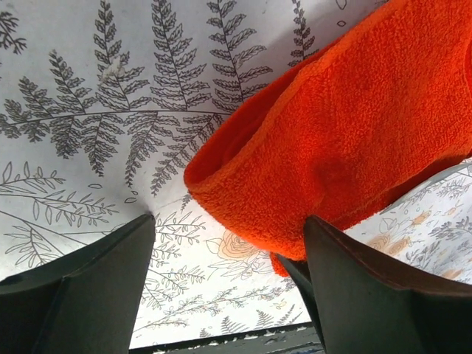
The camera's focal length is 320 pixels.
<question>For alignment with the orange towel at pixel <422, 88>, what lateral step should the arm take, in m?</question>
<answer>0.090 metres right.</answer>
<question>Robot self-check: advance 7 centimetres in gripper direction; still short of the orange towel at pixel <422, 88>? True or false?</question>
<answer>False.</answer>
